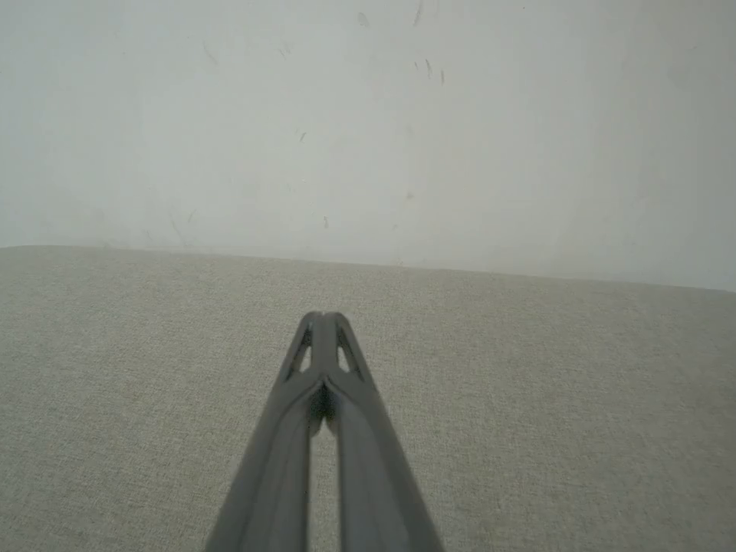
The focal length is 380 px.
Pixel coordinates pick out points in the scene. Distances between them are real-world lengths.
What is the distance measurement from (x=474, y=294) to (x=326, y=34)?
13.72 inches

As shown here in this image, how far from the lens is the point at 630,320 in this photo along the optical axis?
0.38 metres

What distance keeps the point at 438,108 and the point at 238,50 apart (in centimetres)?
26.4

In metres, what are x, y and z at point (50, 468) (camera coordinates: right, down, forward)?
(-0.193, 0.118, 0.206)

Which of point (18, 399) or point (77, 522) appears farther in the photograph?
point (18, 399)

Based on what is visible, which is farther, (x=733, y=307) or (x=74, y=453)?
(x=733, y=307)

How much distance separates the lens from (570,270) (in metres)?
0.59

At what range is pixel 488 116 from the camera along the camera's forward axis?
18.99 inches

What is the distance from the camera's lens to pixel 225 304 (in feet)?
1.16

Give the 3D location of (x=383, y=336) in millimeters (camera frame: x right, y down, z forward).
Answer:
(12, 51, 326)

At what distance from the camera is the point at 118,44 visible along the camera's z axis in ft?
1.52

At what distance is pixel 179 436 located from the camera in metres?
0.23

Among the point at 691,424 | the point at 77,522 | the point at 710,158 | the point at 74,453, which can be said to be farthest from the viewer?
the point at 710,158

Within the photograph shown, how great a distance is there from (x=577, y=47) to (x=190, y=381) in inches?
20.46

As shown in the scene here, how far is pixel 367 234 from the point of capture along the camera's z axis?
0.59 metres

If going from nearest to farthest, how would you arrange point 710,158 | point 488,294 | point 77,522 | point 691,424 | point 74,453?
point 77,522 → point 74,453 → point 691,424 → point 488,294 → point 710,158

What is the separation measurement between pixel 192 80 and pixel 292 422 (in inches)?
21.72

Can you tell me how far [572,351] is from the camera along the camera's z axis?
1.073 ft

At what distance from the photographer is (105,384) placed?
258mm

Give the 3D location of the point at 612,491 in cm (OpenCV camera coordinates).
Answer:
(13.8, 12.2, 22.4)

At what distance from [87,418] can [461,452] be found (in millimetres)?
247

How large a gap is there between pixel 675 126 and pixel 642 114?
4.4cm
